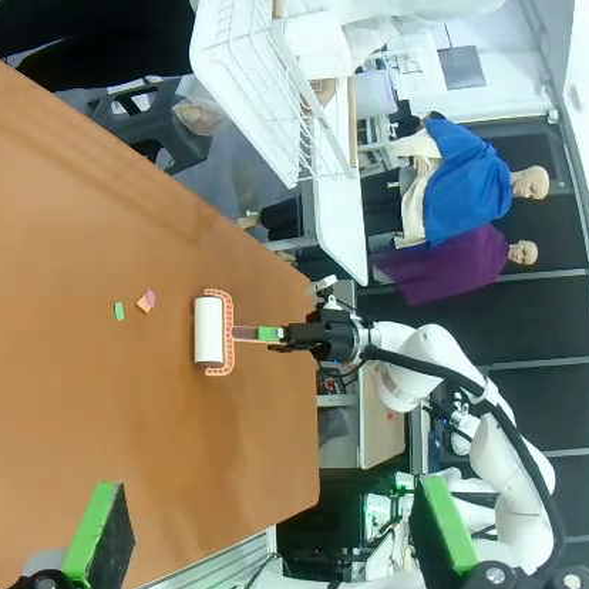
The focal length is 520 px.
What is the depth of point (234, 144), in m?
2.776
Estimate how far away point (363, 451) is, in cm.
204.0
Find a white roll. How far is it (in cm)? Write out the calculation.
Position in the image: (207, 306)
Edge pixels: (209, 296), (209, 366)
Size in pixels = 366 - 296 = 70 px
Real size: about 10.6 cm
Depth = focal length * real size / size in pixels = 520 * 10.6 / 70 = 78.7 cm
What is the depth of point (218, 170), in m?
2.612
